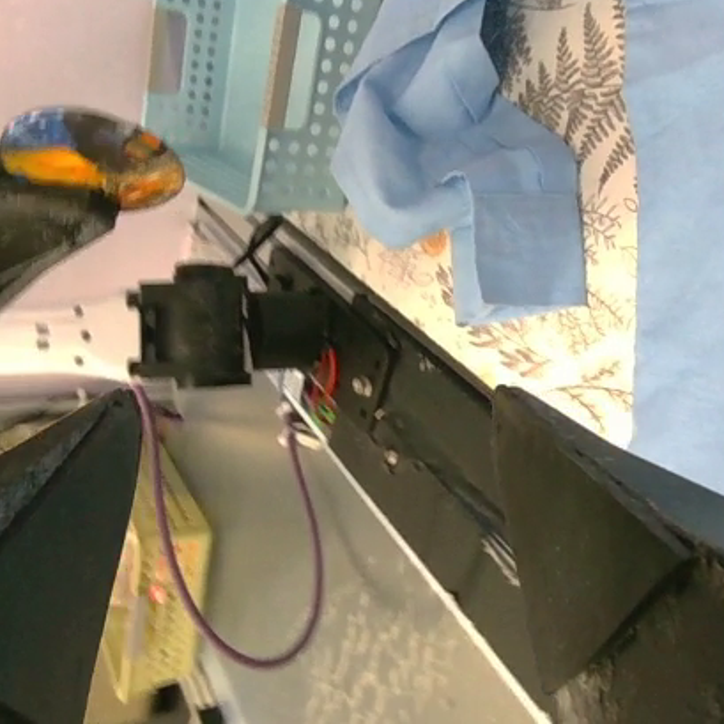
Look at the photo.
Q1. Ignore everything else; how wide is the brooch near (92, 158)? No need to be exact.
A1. 2 cm

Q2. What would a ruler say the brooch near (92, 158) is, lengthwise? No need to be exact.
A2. 4 cm

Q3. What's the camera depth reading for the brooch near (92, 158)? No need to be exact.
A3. 19 cm

